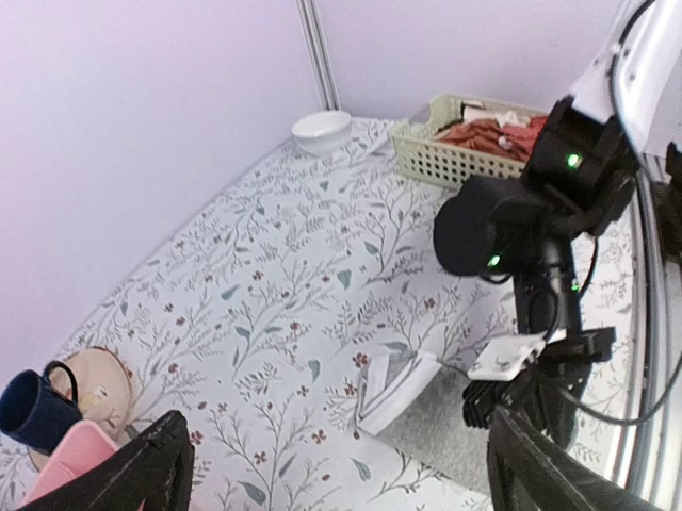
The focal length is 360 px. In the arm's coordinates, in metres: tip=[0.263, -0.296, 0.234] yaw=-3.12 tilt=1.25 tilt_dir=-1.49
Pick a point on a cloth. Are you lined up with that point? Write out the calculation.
Cloth: pixel (410, 394)
Spot straight below the gripper: (385, 507)
Gap right in the image ≈ 0.030 m
Gap up in the image ≈ 0.109 m
Image right, in the arm's axes = (cos(yaw), sin(yaw)) = (cos(-3.12), sin(-3.12)) = (-1.000, -0.022)
Image up, in the arm's axes = (-sin(yaw), cos(yaw)) = (0.022, -1.000)
Move = gap right * image right + gap up * image up = 0.030 * (-1.000, -0.022) + 0.109 * (0.022, -1.000) = (-0.028, -0.110) m
Target = tip + move = (0.263, -0.296) + (-0.028, -0.110) = (0.235, -0.406) m
Distance to move = sqrt((-0.028)^2 + (-0.110)^2) = 0.114 m
Lined up (within 0.02 m)? 0.114 >= 0.02, so no
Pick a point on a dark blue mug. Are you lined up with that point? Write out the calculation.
Dark blue mug: pixel (38, 405)
Spot straight below the gripper: (385, 507)
Gap right in the image ≈ -0.357 m
Gap up in the image ≈ 0.051 m
Image right, in the arm's axes = (cos(yaw), sin(yaw)) = (cos(-3.12), sin(-3.12)) = (-1.000, -0.022)
Image up, in the arm's axes = (-sin(yaw), cos(yaw)) = (0.022, -1.000)
Move = gap right * image right + gap up * image up = -0.357 * (-1.000, -0.022) + 0.051 * (0.022, -1.000) = (0.358, -0.043) m
Target = tip + move = (0.263, -0.296) + (0.358, -0.043) = (0.621, -0.339) m
Distance to move = sqrt(0.358^2 + (-0.043)^2) = 0.361 m
Lined up (within 0.02 m)? 0.361 >= 0.02, so no
